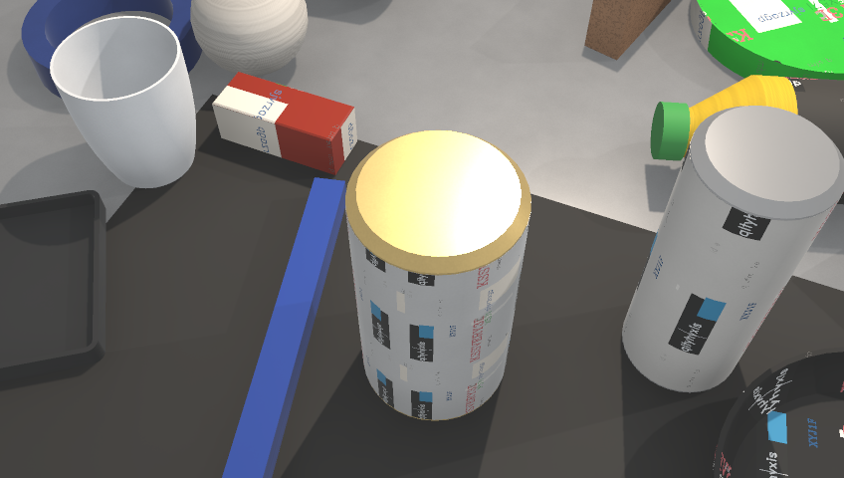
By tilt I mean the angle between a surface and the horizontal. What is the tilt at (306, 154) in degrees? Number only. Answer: 90
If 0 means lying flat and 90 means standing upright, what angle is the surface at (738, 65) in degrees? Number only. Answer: 80
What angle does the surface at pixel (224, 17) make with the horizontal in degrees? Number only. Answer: 52
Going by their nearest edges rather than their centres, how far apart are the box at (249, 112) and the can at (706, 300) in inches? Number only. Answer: 6.8
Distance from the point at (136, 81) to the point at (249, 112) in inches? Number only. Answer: 2.6
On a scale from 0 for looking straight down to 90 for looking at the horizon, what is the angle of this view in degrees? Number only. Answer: 37
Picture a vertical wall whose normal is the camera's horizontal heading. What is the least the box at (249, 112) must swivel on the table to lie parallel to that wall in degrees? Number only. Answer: 23
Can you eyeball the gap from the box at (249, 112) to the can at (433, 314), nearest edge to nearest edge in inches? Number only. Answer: 3.6
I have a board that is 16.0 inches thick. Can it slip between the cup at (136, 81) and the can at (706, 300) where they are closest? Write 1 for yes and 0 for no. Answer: 0
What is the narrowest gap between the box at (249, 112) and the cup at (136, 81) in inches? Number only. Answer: 0.4
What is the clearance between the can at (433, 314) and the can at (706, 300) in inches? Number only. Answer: 2.2
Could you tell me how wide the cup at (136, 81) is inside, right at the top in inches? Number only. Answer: 2.3
